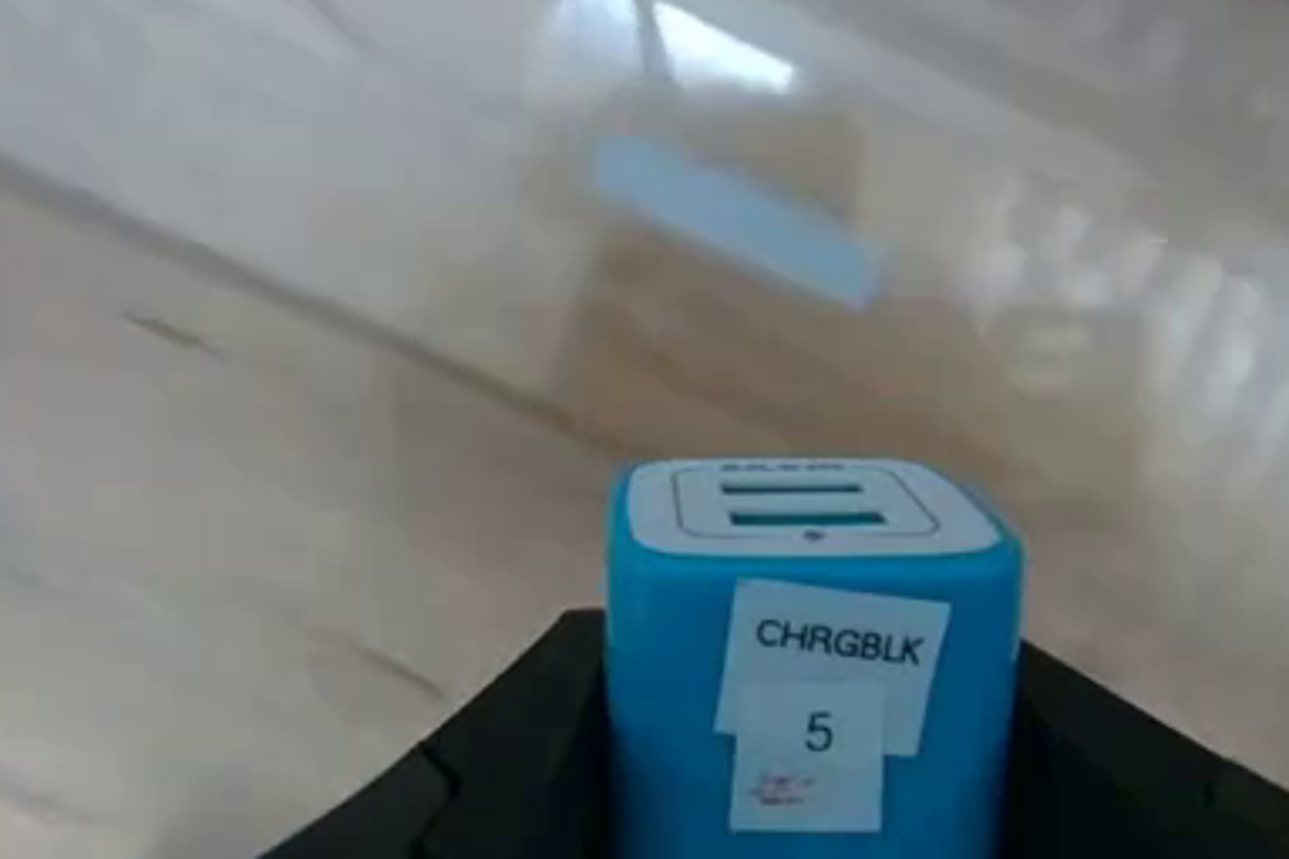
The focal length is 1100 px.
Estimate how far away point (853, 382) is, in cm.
14.4
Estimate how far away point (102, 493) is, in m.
0.153
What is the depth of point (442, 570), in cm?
15.4
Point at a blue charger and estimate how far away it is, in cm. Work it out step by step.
Location: (812, 574)
Endpoints: (614, 737), (1004, 737)
Apparent size = 1004 − 614 = 390 px
Real size ≈ 3.0 cm
Depth = focal length × real size ÷ apparent size = 1100 × 3.0 ÷ 390 = 8.5 cm
